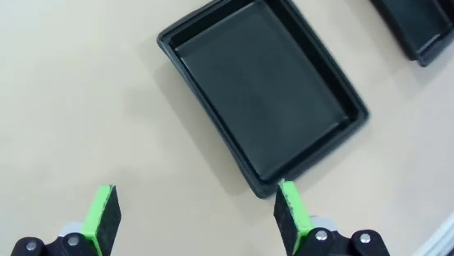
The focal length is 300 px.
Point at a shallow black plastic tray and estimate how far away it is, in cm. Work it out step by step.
Location: (277, 99)
Edges: (212, 2), (317, 161)
Span in the image = √((317 − 212)² + (161 − 2)²) = 191 px
Physical span ≈ 18.6 cm
Depth = focal length × physical span / span in the image = 300 × 18.6 / 191 = 29.2 cm
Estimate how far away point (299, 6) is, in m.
0.310
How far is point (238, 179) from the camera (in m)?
0.288
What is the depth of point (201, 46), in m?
0.309
